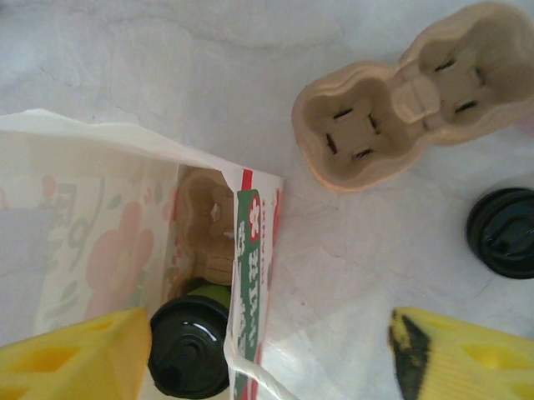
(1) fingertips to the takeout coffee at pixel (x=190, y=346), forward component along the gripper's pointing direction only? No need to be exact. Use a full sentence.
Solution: The gripper's remaining advance to be level with the takeout coffee at pixel (x=190, y=346) is 5 inches.
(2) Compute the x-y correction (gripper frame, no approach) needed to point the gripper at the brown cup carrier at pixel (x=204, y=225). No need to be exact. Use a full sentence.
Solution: The sideways and vertical offset from the gripper's axis to the brown cup carrier at pixel (x=204, y=225) is 3 inches left and 4 inches down.
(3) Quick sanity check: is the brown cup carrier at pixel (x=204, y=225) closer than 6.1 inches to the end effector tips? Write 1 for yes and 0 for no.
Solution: 0
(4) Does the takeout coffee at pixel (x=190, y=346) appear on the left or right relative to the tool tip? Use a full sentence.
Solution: Compared with the jaws, the takeout coffee at pixel (x=190, y=346) is off to the left.
